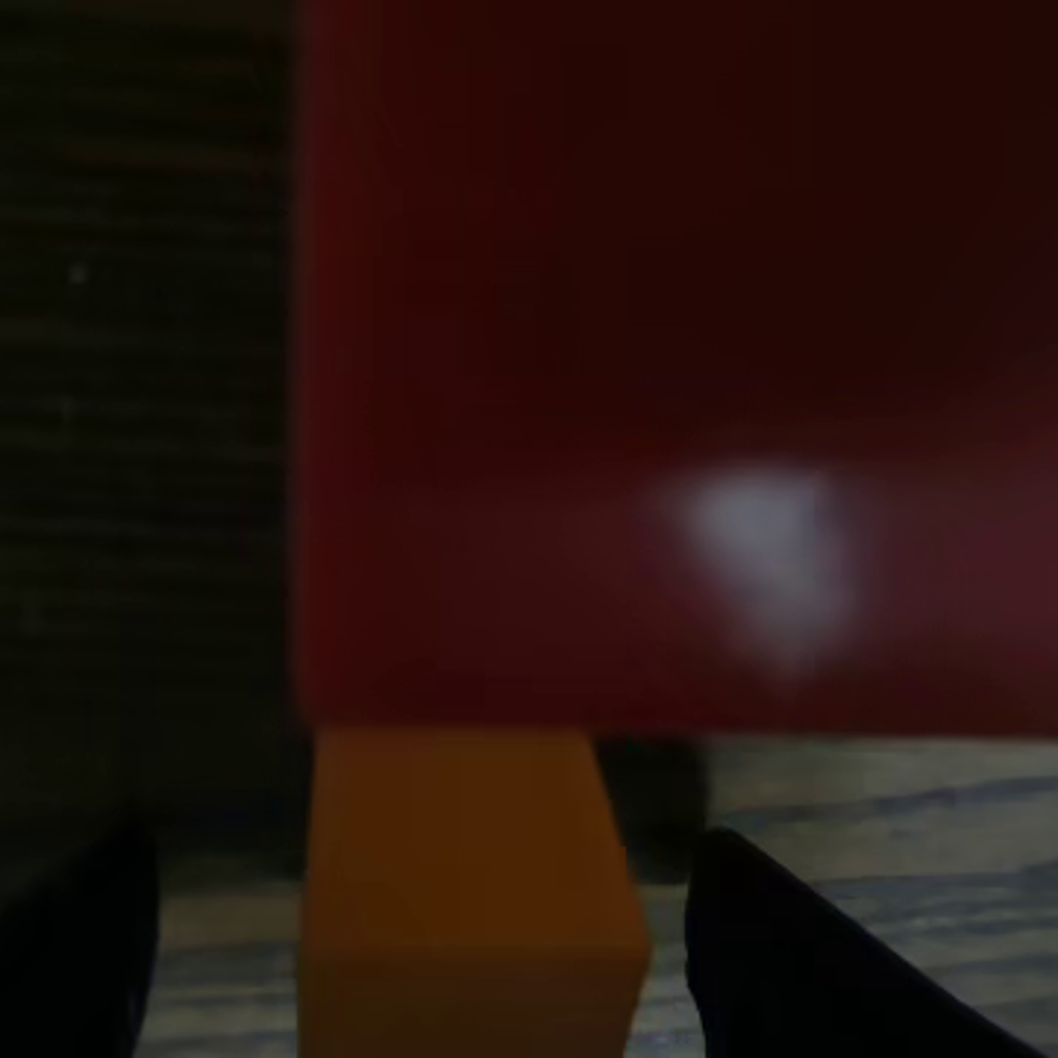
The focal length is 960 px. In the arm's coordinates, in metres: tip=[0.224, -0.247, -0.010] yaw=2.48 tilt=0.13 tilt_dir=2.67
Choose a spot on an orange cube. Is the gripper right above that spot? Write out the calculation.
Orange cube: at (468, 900)
Going straight down, the gripper lands at: (418, 866)
Offset right in the picture ≈ 0.002 m
Offset up in the picture ≈ 0.020 m (measured in the arm's xy plane; from this camera angle, the point appears below the landing spot)
Picture right, in the arm's axes = (cos(yaw), sin(yaw)) = (cos(2.48), sin(2.48)) = (-0.789, 0.614)
Picture up, in the arm's axes = (-sin(yaw), cos(yaw)) = (-0.614, -0.789)
Move = offset right · picture right + offset up · picture up = 0.002 · (-0.789, 0.614) + 0.020 · (-0.614, -0.789) = (-0.014, -0.015) m
New position = tip + move = (0.224, -0.247) + (-0.014, -0.015) = (0.210, -0.262) m
Distance to move = √((-0.014)² + (-0.015)²) = 0.021 m
Lined up (within 0.02 m)? 0.021 ≥ 0.02, so no
